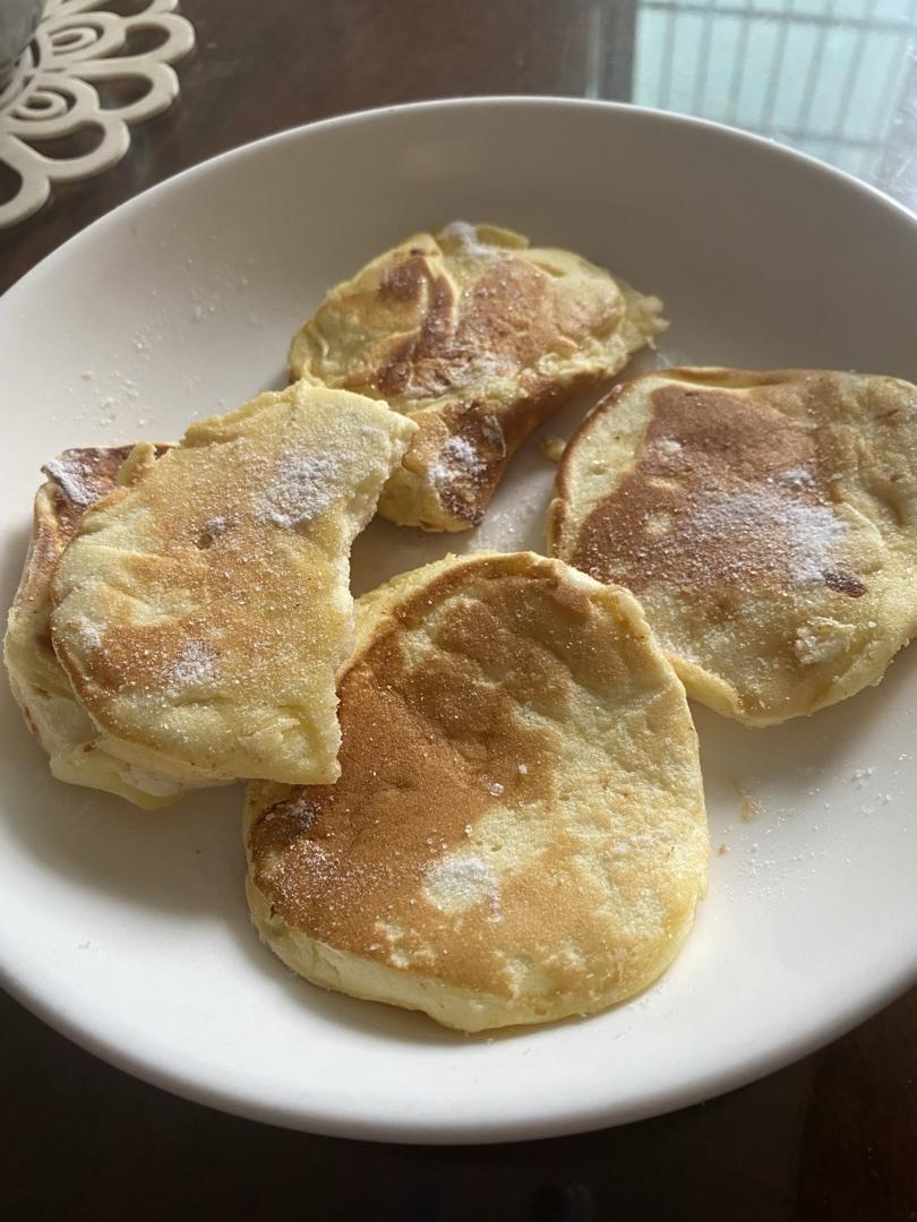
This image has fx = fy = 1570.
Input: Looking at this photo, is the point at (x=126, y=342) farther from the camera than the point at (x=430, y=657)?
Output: Yes.
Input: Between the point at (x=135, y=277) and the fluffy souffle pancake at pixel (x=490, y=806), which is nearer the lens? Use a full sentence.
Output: In the comparison between the fluffy souffle pancake at pixel (x=490, y=806) and the point at (x=135, y=277), the closer to the camera is the fluffy souffle pancake at pixel (x=490, y=806).
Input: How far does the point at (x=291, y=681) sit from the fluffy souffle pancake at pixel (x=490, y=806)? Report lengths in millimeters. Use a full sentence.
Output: The distance from the fluffy souffle pancake at pixel (x=490, y=806) to the point at (x=291, y=681) is 47 millimetres.
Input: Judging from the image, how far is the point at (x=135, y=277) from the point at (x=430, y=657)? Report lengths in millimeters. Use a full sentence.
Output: Measured in 3D, the distance from the point at (x=135, y=277) to the point at (x=430, y=657) is 135 millimetres.
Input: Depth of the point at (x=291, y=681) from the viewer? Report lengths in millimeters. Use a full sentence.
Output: The distance from the camera to the point at (x=291, y=681) is 309 millimetres.
